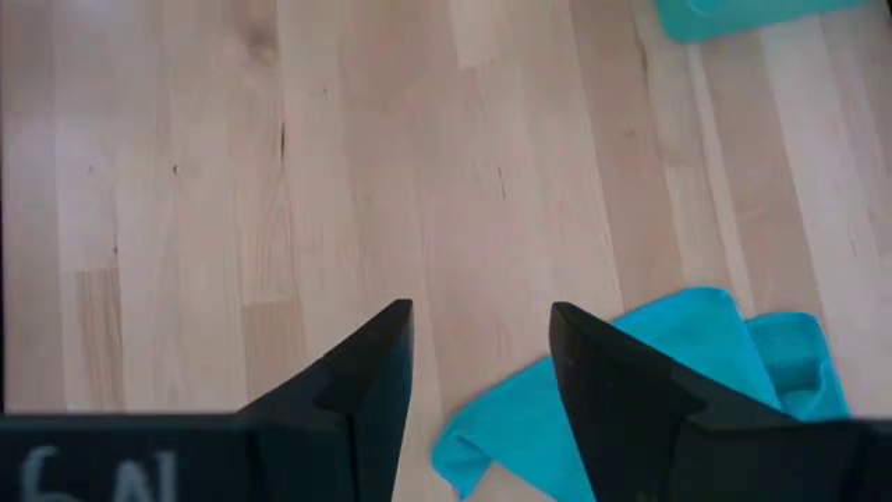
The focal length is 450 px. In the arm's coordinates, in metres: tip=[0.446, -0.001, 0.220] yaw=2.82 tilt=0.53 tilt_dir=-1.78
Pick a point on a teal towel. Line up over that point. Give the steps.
Teal towel: at (763, 354)
Spot straight below the gripper: (481, 329)
Error right in the picture ≈ 0.200 m
Error up in the picture ≈ -0.018 m
Picture right, in the arm's axes = (cos(yaw), sin(yaw)) = (cos(2.82), sin(2.82)) = (-0.949, 0.316)
Picture up, in the arm's axes = (-sin(yaw), cos(yaw)) = (-0.316, -0.949)
Move = error right × picture right + error up × picture up = 0.200 × (-0.949, 0.316) + (-0.018) × (-0.316, -0.949) = (-0.184, 0.080) m
Goal = tip + move = (0.446, -0.001) + (-0.184, 0.080) = (0.262, 0.079) m
Distance to move = √((-0.184)² + 0.080²) = 0.201 m
Lined up to begin with (within 0.02 m)? 0.201 ≥ 0.02, so no
